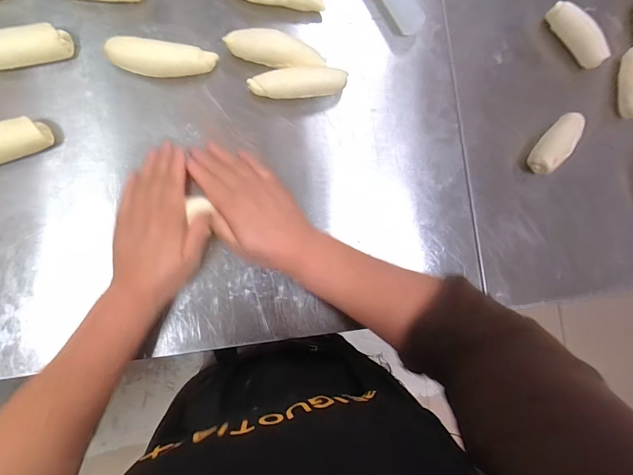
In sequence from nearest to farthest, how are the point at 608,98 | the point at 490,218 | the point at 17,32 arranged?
the point at 17,32 < the point at 490,218 < the point at 608,98

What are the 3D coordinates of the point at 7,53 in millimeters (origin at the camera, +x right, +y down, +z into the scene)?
(-312, -186, 340)

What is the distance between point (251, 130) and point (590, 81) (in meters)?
0.465

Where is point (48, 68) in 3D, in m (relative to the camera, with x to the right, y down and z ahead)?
(-0.286, -0.180, 0.362)

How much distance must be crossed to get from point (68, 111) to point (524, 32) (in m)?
0.557

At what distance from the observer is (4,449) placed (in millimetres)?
229

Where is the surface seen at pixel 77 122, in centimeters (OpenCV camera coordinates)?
(-25.6, -12.3, 36.7)

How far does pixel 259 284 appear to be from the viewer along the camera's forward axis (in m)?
0.396

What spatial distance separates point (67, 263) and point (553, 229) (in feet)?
1.882

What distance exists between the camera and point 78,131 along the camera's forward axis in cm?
36.7

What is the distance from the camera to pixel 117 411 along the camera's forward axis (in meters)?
1.107

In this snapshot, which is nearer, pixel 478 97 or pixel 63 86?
pixel 63 86

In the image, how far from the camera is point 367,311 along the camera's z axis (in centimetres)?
34.9

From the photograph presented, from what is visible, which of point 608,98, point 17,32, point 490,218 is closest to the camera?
point 17,32

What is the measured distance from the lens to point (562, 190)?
482 mm

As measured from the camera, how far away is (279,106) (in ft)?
1.375

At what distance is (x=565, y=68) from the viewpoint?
0.493m

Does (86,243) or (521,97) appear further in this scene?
(521,97)

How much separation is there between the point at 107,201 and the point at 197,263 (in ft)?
0.401

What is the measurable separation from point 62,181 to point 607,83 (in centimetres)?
70.0

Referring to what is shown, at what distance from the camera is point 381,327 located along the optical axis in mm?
343

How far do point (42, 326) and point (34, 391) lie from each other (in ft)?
0.385

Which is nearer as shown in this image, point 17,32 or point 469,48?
point 17,32
